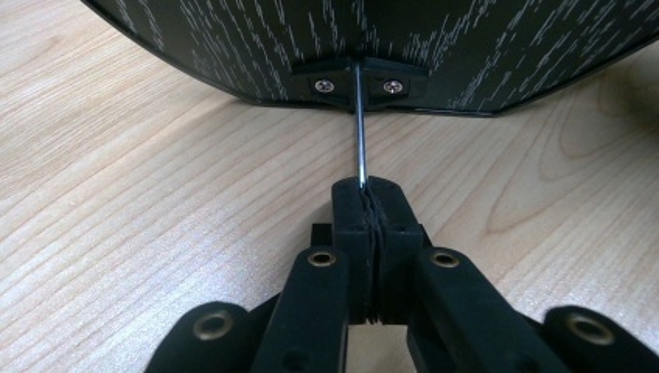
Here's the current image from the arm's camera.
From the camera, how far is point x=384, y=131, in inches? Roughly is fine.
Roughly 5 in from the viewpoint.

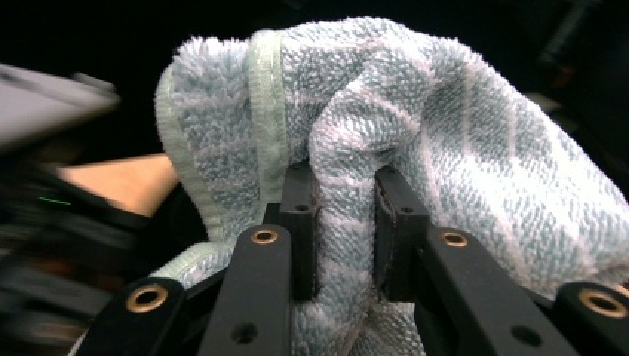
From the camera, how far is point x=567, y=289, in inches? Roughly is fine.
Roughly 2 in from the viewpoint.

